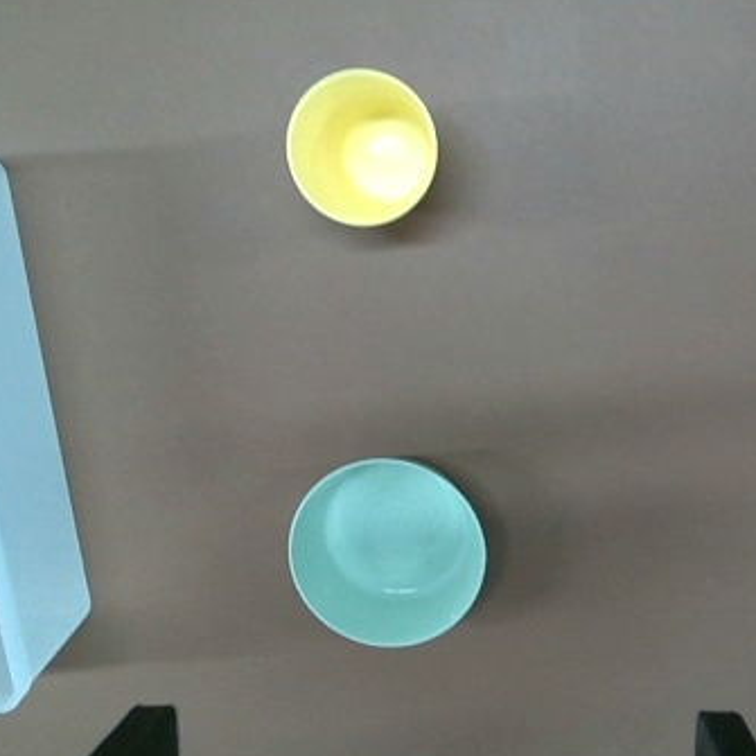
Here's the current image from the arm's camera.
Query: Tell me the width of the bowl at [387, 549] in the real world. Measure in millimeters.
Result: Approximately 125 mm
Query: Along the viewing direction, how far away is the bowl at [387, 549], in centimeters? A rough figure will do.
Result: Approximately 58 cm
